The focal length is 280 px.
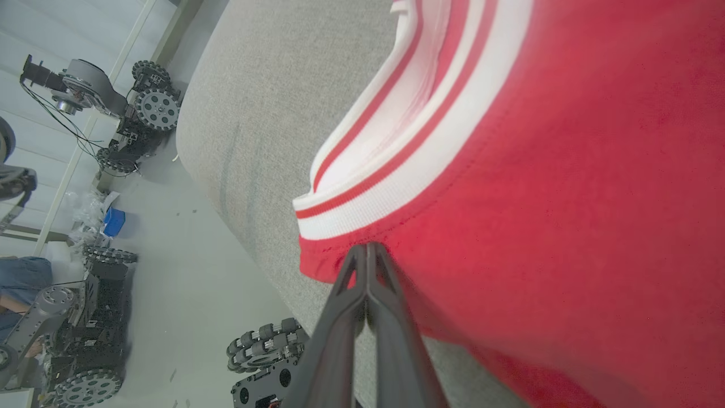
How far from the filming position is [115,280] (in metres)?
1.17

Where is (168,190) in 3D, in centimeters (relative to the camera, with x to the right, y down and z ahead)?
(-88.3, -16.0, 125.3)

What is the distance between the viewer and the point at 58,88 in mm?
1126

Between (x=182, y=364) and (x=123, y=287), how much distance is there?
62.8 centimetres

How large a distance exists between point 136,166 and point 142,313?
0.87 metres

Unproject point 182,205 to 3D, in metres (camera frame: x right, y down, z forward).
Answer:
(-0.734, -0.081, 1.128)

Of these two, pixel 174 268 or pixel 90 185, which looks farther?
pixel 90 185

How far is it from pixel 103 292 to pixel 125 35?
1.55 m

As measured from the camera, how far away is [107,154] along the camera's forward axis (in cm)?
143.5

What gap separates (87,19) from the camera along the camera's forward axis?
1.48 meters

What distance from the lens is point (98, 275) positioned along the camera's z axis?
113.4 centimetres

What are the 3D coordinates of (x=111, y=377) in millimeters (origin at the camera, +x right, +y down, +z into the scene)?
(-922, 555, 980)

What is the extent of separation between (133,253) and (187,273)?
57.2 cm

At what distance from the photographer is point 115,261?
1206 millimetres

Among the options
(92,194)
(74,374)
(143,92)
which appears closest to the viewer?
(74,374)

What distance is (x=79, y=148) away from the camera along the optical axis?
160.5cm

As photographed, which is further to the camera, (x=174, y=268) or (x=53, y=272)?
(x=53, y=272)

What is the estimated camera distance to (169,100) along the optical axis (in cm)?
129.0

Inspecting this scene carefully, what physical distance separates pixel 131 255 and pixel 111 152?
611 mm

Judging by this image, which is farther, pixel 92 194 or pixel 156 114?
pixel 92 194

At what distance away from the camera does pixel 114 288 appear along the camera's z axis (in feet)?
3.77

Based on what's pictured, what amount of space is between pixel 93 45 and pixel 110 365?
70.68 inches

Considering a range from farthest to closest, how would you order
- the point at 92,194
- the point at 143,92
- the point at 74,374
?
the point at 92,194
the point at 143,92
the point at 74,374
